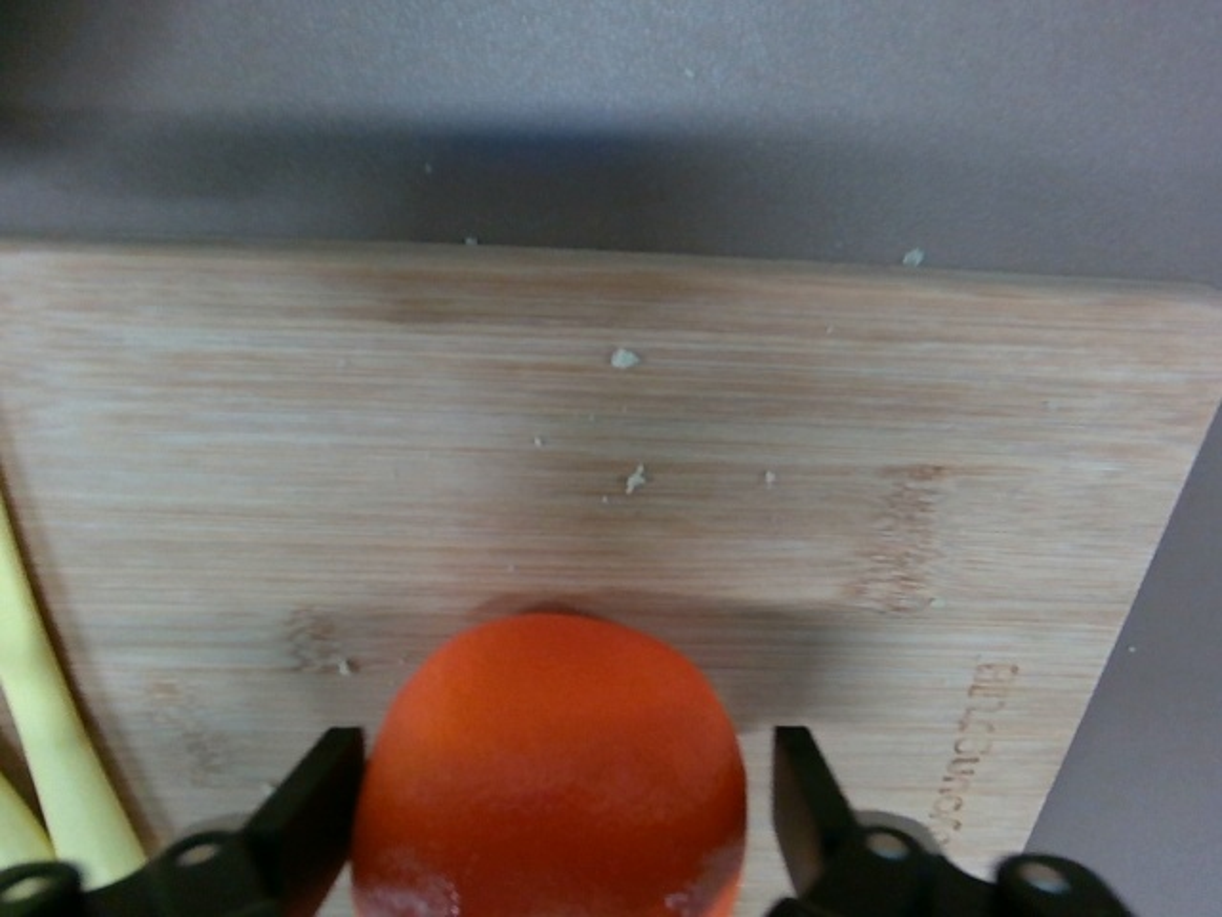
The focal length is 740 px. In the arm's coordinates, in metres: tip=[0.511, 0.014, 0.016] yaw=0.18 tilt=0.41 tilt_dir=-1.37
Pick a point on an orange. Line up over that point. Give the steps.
Orange: pixel (554, 763)
Where the gripper would land: (572, 719)
Offset right in the picture: about 0.001 m
Offset up in the picture: about 0.034 m, after correcting for the viewing angle (in raw pixels, the point is below the landing spot)
Picture right, in the arm's axes = (cos(yaw), sin(yaw)) = (cos(0.18), sin(0.18)) = (0.984, 0.179)
Picture up, in the arm's axes = (-sin(yaw), cos(yaw)) = (-0.179, 0.984)
Move = offset right * picture right + offset up * picture up = 0.001 * (0.984, 0.179) + 0.034 * (-0.179, 0.984) = (-0.005, 0.034) m
Goal = tip + move = (0.511, 0.014) + (-0.005, 0.034) = (0.506, 0.048) m
Length of the move = sqrt((-0.005)^2 + 0.034^2) = 0.034 m
Lined up before moving (within 0.02 m)? 0.034 >= 0.02, so no
